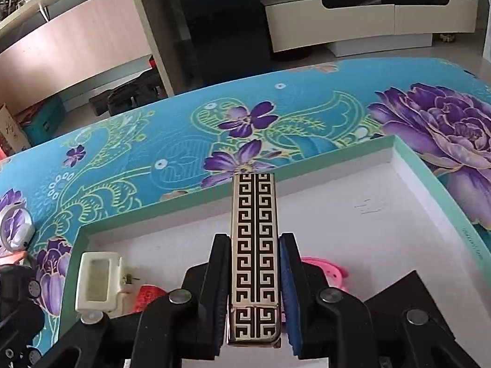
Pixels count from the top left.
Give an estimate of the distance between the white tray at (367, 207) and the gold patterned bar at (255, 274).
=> Roughly 14.0 centimetres.
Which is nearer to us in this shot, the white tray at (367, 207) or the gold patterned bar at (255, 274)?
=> The gold patterned bar.
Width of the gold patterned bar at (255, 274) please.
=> Roughly 1.8 centimetres.
